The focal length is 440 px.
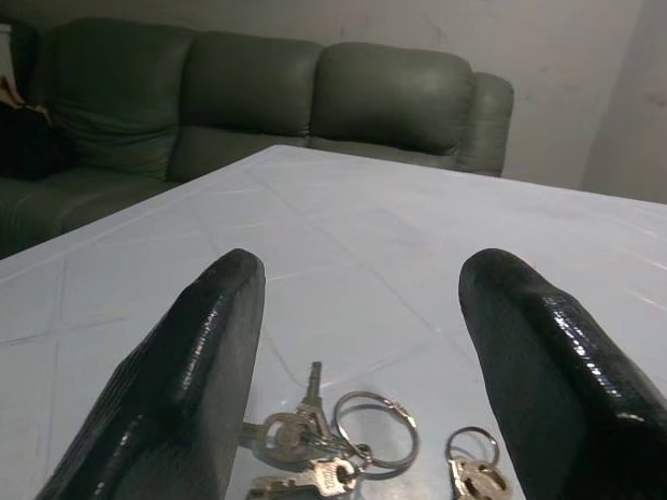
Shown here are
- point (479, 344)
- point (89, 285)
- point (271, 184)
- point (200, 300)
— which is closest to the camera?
point (200, 300)

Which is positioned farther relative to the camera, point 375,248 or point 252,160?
point 252,160

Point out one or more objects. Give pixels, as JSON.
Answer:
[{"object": "smaller key ring", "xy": [473, 477]}]

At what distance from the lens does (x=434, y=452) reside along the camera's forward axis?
7.71 inches

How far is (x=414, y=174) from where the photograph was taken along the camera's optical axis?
744mm

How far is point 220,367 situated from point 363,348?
0.670ft

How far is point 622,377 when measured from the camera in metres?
0.060

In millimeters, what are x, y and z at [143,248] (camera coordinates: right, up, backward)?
(-152, 0, -347)

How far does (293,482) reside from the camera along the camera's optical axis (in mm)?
171

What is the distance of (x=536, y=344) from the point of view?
0.225ft

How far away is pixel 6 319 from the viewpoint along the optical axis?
240 millimetres

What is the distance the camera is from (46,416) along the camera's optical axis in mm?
186

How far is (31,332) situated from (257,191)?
1.081ft

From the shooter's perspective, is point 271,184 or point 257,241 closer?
point 257,241

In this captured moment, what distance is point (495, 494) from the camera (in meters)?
0.179

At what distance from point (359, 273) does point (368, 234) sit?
9.4 cm

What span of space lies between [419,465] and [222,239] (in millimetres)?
263

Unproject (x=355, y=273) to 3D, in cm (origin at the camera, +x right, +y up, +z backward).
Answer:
(1.8, -2.0, -35.9)
